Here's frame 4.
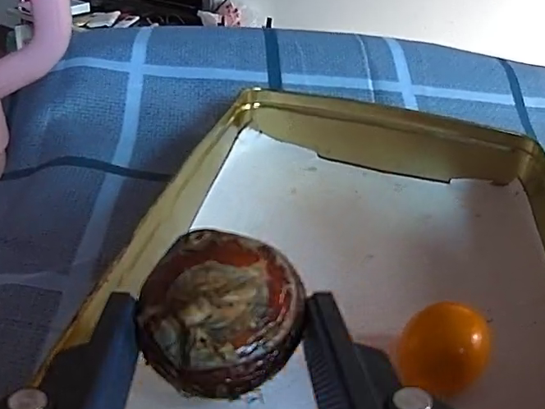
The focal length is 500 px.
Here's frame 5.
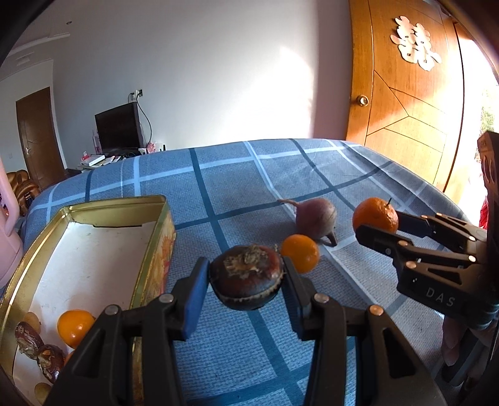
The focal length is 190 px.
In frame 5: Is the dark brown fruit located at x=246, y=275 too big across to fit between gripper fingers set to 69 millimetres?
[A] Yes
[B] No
B
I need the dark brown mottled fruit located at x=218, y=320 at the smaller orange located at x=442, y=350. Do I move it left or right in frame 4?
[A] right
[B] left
A
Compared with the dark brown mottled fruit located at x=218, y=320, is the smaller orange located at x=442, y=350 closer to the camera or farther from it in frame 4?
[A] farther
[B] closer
A
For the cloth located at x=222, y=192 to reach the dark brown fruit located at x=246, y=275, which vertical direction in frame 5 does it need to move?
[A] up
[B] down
B
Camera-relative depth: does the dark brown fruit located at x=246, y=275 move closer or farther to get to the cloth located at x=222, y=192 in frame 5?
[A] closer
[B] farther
B
